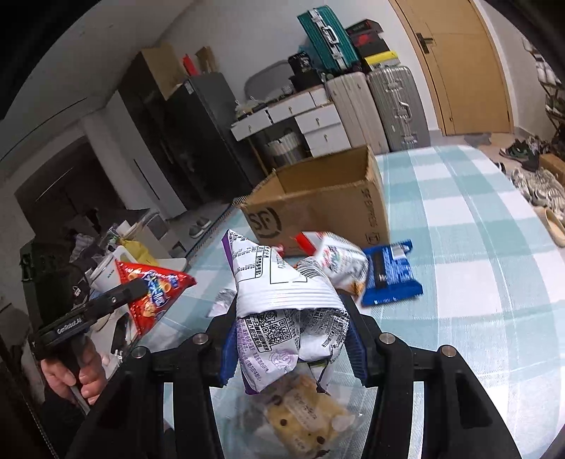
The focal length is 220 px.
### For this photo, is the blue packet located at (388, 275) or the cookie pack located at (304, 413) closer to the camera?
The cookie pack is closer to the camera.

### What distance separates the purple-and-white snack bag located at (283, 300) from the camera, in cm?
Depth: 10 centimetres.

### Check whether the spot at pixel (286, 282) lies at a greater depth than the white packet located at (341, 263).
No.

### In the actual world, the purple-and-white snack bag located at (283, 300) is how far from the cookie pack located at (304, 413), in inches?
I get 6 inches.

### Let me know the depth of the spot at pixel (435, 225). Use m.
Looks like 0.30 metres.

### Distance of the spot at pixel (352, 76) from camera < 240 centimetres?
Yes.

